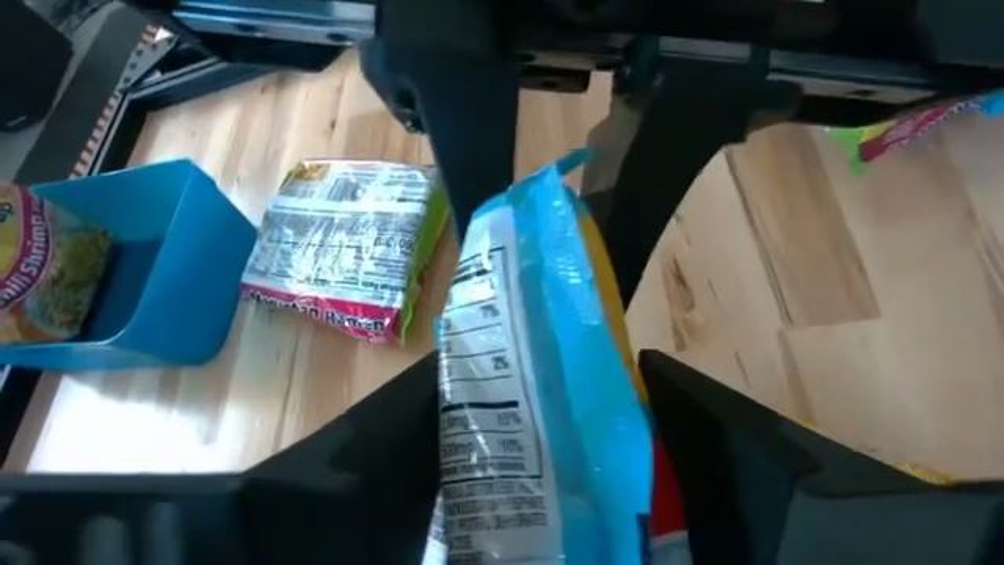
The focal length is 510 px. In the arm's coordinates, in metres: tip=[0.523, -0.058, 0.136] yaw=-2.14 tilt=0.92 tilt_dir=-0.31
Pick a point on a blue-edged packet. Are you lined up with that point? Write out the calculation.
Blue-edged packet: at (526, 393)
Where the gripper would land if lowered vertically: (552, 375)
Error right in the picture ≈ 0.003 m
Error up in the picture ≈ -0.014 m
Picture right, in the arm's axes = (cos(yaw), sin(yaw)) = (cos(-2.14), sin(-2.14)) = (-0.539, -0.842)
Picture up, in the arm's axes = (-sin(yaw), cos(yaw)) = (0.842, -0.539)
Move = error right × picture right + error up × picture up = 0.003 × (-0.539, -0.842) + (-0.014) × (0.842, -0.539) = (-0.013, 0.005) m
New position = tip + move = (0.523, -0.058) + (-0.013, 0.005) = (0.510, -0.053) m
Distance to move = √((-0.013)² + 0.005²) = 0.014 m
Lined up (within 0.02 m)? 0.014 < 0.02, so yes
